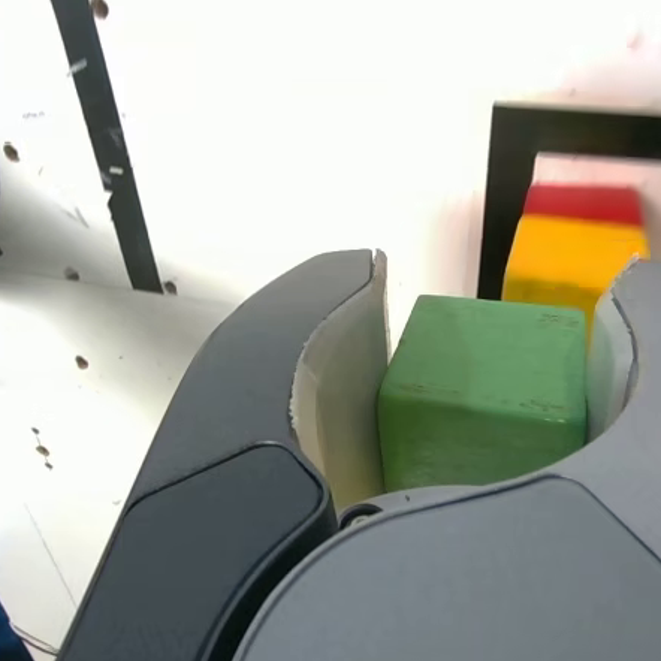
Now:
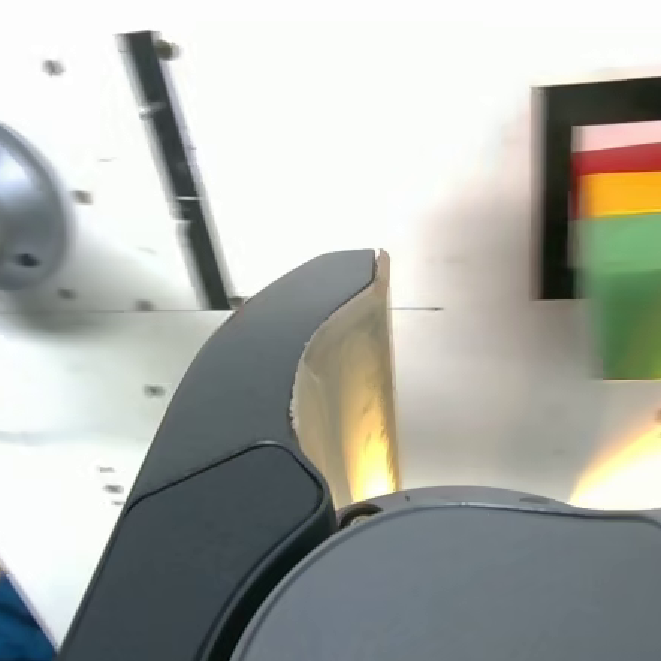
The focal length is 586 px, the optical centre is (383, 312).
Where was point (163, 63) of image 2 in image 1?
[97, 21]
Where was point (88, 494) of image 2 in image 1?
[23, 452]
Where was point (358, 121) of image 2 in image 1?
[295, 113]
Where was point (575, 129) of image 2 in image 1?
[538, 154]
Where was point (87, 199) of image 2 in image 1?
[15, 155]
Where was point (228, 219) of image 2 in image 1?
[157, 198]
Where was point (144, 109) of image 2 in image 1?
[75, 67]
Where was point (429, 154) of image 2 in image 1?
[370, 161]
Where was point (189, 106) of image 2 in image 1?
[119, 71]
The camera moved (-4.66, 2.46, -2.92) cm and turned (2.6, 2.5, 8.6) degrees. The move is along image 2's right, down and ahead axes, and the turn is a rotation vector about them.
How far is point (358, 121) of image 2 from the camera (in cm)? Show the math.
In image 1: (295, 113)
Lens distortion: small
Without the rotation = (295, 113) rotated by (-2.6, -2.5, -8.6) degrees = (243, 158)
Disparity in x = 243 - 358 = -115 px
Pixels from centre = 243 - 383 = -140 px
Depth = (focal length * move right - pixels from centre * move ahead) / disparity = (586 * (-4.66) - (-140) * (-2.92)) / (-115) = (-2730.76 - 408.8) / (-115) = -3139.56 / (-115) = 27.3 cm
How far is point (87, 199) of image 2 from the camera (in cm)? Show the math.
In image 1: (15, 155)
Lens distortion: small
Without the rotation = (15, 155) rotated by (-2.6, -2.5, -8.6) degrees = (-36, 238)
Disparity in x = -36 - 87 = -123 px
Pixels from centre = -36 - 383 = -419 px
Depth = (focal length * move right - pixels from centre * move ahead) / disparity = (586 * (-4.66) - (-419) * (-2.92)) / (-123) = (-2730.76 - 1223.48) / (-123) = -3954.24 / (-123) = 32.1 cm
